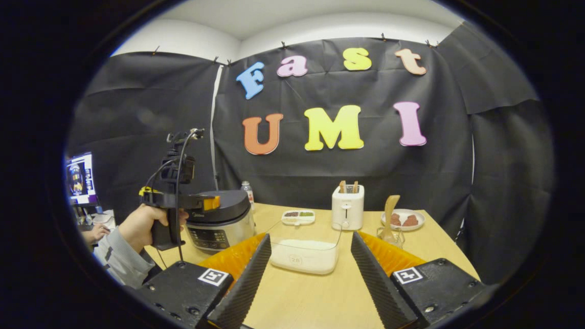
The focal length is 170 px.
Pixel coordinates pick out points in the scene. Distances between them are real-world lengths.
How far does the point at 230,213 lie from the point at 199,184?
747 millimetres

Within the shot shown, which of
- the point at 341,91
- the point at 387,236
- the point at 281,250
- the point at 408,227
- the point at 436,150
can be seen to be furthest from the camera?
the point at 341,91

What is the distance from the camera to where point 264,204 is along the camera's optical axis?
103.2 cm

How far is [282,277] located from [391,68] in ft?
4.493

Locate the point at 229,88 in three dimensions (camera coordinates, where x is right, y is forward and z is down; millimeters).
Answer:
(-570, 1233, -761)

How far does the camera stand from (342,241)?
512 millimetres

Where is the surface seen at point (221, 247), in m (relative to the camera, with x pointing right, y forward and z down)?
(-0.224, 0.409, 0.282)

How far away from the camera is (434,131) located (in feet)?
2.204

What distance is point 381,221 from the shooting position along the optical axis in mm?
606

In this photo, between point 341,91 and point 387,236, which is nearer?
point 387,236

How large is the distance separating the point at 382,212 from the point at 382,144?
43.1cm

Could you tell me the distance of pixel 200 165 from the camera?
1.023 m

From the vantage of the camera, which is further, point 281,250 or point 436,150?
point 436,150

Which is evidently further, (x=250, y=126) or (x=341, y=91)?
(x=250, y=126)

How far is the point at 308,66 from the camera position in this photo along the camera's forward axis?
1012 mm

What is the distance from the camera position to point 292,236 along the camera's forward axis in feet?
1.916

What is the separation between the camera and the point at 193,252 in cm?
41.5

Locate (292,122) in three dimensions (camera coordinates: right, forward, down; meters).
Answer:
(-0.005, 1.035, -0.308)

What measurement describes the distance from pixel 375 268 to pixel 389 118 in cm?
96.6

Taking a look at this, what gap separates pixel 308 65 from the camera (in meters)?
1.013

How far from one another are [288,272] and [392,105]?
3.483 feet

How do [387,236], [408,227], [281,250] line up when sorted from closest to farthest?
[387,236]
[281,250]
[408,227]

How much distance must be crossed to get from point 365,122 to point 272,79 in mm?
780
